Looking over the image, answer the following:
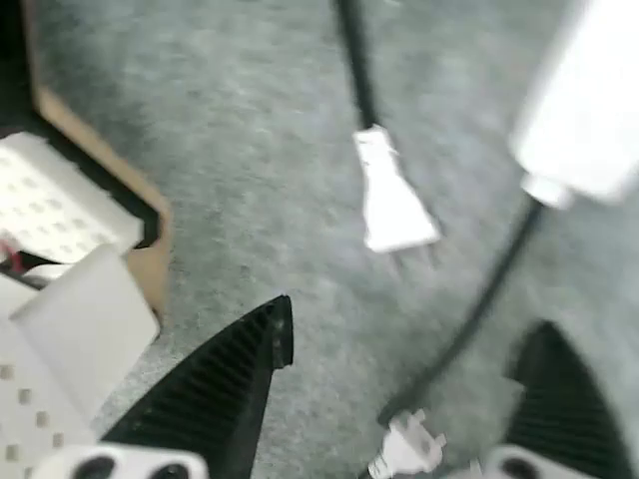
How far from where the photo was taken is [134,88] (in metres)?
0.16

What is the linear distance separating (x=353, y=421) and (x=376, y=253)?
0.10 metres

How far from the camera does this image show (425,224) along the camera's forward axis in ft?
0.55

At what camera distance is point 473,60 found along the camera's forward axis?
0.458 ft

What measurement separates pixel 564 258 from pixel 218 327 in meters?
0.15

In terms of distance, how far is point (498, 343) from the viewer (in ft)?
0.62

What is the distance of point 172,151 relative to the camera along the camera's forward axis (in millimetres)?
168

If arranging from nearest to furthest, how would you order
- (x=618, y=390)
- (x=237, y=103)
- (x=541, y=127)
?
(x=541, y=127) → (x=237, y=103) → (x=618, y=390)

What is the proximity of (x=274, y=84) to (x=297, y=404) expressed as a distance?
154 mm

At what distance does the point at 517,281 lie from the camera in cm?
17.5

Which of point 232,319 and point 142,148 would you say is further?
point 232,319

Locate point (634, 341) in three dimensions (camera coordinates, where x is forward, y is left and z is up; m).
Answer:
(0.180, -0.127, -0.043)

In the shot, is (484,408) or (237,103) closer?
(237,103)

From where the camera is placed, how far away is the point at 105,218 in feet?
0.54

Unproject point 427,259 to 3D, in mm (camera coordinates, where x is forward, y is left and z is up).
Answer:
(176, -44, -10)

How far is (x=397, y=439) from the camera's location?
22.4 centimetres

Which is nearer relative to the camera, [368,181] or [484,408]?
[368,181]

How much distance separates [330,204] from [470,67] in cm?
6.5

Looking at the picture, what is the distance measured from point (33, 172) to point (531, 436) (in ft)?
0.54

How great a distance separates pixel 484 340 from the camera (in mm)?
191

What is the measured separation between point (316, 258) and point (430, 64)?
8.3cm

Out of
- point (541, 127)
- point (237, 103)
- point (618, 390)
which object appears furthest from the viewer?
point (618, 390)

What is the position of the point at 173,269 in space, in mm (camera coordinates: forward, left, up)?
(195, 61, -15)
